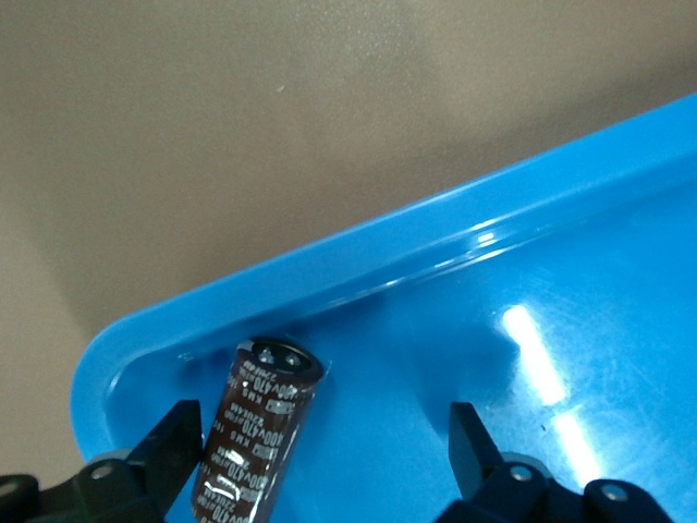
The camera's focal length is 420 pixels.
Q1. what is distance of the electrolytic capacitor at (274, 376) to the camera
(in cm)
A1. 12.9 cm

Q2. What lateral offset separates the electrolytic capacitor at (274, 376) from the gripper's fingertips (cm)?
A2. left 1.3 cm

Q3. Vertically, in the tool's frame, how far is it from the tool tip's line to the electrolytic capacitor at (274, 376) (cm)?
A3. up 3.1 cm

